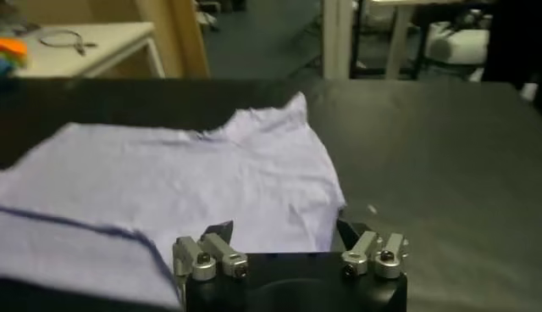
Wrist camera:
Operator: How far is the T-shirt @ <186, 186> from where the picture was taken, in centimetres? Digits only.
Robot: 41.6
Operator: Where along the depth axis is the surface at <472, 17>, counting from the camera, in centimetres? Digits only.
Robot: 170.8
Operator: camera to the surface at <265, 186> distance pls
(in centimetres) Digits only.
Robot: 40.3
Operator: How far does the camera sit from the surface at <528, 167>, in centimetres? Digits only.
Robot: 39.5
Operator: The surface at <467, 70> — depth, in centimetres? Digits only.
Robot: 233.8
Operator: how far away is the surface at <30, 84> from the camera in this shot
(in centimetres) Digits only.
Robot: 78.9
Operator: Could you figure out which of the surface at <177, 74> and the surface at <85, 116> is farther away?
Robot: surface at <177, 74>
